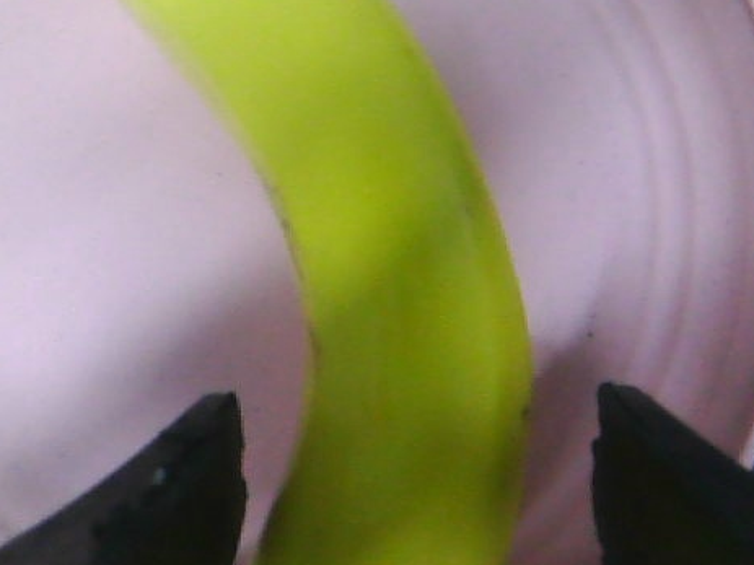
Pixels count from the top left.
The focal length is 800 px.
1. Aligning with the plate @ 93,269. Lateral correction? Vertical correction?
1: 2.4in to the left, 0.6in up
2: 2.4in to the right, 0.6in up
1
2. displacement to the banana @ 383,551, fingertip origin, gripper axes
0.2in to the left, 0.2in down, 0.3in back
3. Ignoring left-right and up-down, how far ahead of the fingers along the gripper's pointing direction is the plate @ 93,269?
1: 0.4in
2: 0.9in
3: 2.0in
3
